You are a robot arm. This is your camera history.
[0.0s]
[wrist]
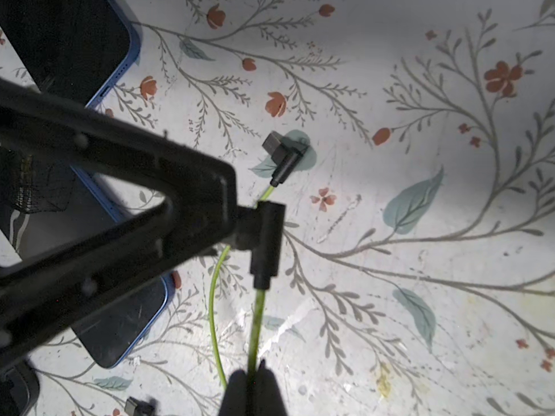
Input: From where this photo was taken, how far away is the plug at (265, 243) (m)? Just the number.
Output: 0.085
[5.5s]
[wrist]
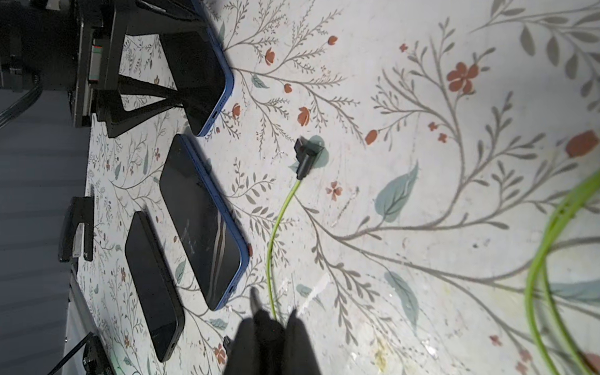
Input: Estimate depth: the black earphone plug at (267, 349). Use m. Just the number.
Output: 0.084
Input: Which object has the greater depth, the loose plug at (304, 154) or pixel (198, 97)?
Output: pixel (198, 97)
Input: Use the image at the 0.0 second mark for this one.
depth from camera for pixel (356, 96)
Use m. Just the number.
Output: 0.174
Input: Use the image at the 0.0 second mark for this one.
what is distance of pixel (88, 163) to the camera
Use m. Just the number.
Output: 0.072
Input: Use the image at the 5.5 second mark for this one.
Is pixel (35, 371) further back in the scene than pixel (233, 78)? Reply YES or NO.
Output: YES
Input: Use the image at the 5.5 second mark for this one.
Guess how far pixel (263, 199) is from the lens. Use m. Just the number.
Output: 0.251
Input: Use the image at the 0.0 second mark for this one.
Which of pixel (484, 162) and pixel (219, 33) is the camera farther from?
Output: pixel (219, 33)
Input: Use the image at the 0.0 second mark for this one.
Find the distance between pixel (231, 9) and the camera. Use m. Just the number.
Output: 0.190
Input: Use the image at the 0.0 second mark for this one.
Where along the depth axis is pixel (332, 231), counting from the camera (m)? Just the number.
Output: 0.183
